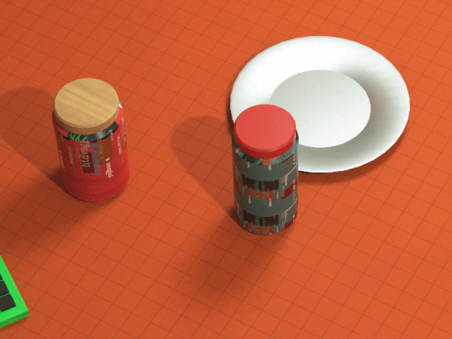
What is the distance between the camera and the spot at pixel (18,311)? Give it in meters.

1.68 meters

distance camera the plate seen at (328,99)
Give it in meters.

1.86 meters

Is distance camera to the jar seen at (91,140) smaller than 3 meters? (yes/no)

yes

Find the real distance, not the image one, between the plate seen at (328,99) and the spot at pixel (18,311). Give it in meters.

0.45 meters

Depth of the spot at pixel (229,258) from the viewer? Give it in meters.

1.73 meters

the camera and the spot at pixel (79,129) more than 3 meters apart? (yes/no)

no

How far away from the viewer does the spot at pixel (445,148) sit? Give it in meters.

1.82 meters

